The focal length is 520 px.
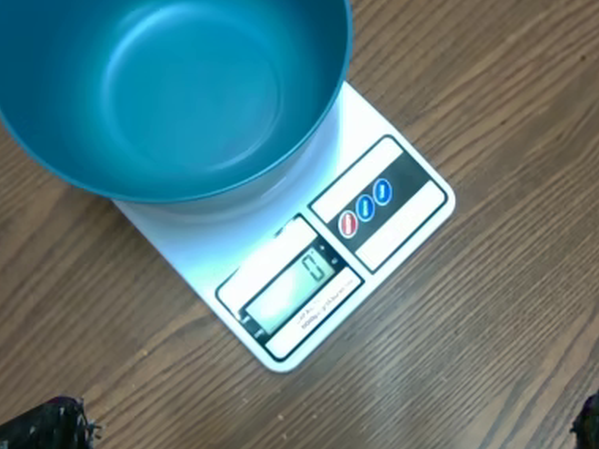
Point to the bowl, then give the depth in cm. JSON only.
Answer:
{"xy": [171, 70], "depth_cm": 30.6}

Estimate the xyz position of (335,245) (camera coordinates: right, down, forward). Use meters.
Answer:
(0.022, 0.013, 0.299)

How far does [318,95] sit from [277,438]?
193 millimetres

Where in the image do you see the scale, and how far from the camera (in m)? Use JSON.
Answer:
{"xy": [376, 198], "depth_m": 0.305}

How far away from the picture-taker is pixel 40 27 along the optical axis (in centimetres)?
27.1

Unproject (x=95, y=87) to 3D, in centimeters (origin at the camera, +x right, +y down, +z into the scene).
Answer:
(-11.4, -7.6, 30.0)

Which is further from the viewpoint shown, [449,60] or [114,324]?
[449,60]

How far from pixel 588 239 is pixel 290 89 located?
0.21 m

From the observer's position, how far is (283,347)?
0.947ft

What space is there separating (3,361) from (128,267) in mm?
88

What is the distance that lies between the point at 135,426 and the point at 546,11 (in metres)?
0.38

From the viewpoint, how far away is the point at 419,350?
11.82 inches

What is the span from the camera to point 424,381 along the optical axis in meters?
0.30

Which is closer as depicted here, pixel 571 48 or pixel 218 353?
pixel 218 353

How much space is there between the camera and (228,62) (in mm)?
307

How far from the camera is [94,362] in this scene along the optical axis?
1.007ft

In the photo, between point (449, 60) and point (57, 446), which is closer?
point (57, 446)

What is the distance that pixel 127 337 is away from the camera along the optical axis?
310 mm

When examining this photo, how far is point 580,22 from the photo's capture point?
0.35 meters
